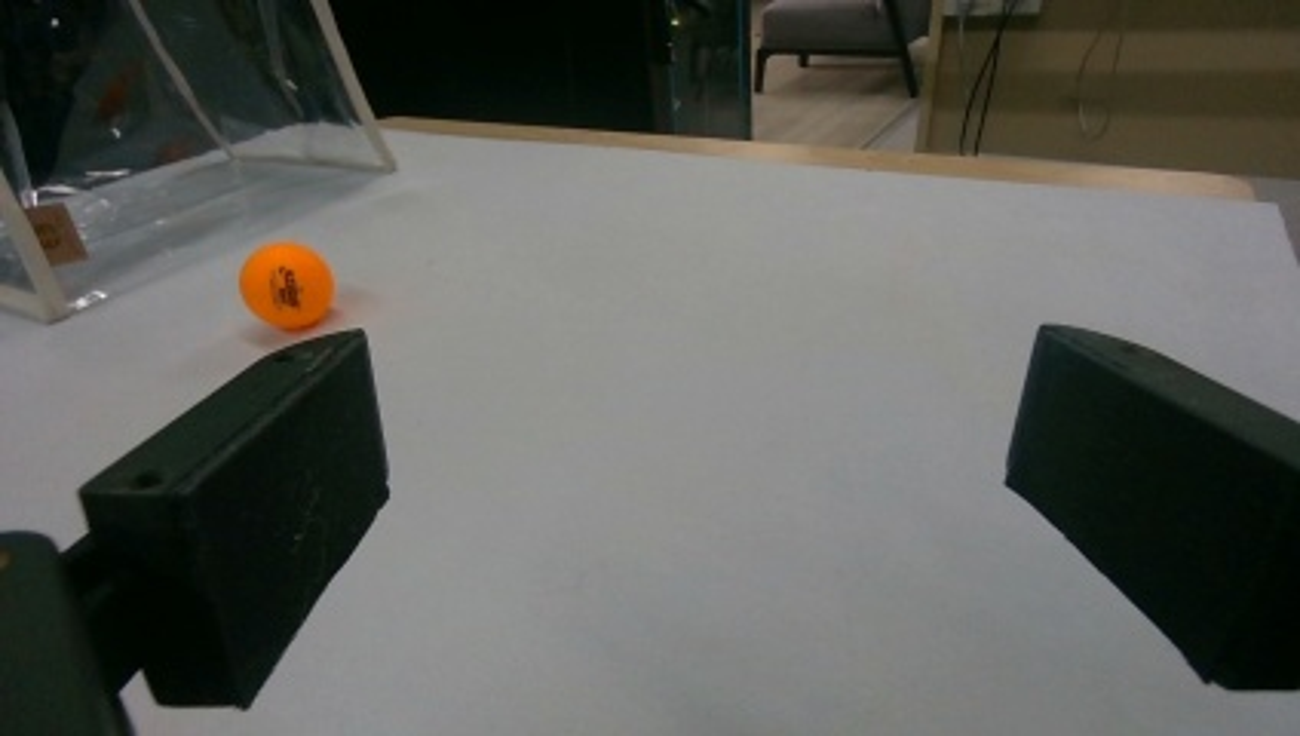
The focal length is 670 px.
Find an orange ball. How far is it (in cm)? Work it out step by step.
Pixel: (286, 280)
Opposite edges: (286, 243), (286, 329)
Size in the image = 329 - 243 = 86 px
True size ~ 4.0 cm
Depth = focal length * true size / size in the image = 670 * 4.0 / 86 = 31.2 cm
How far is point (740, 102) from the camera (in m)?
2.334
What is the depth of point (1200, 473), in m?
0.066
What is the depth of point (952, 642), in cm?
15.9
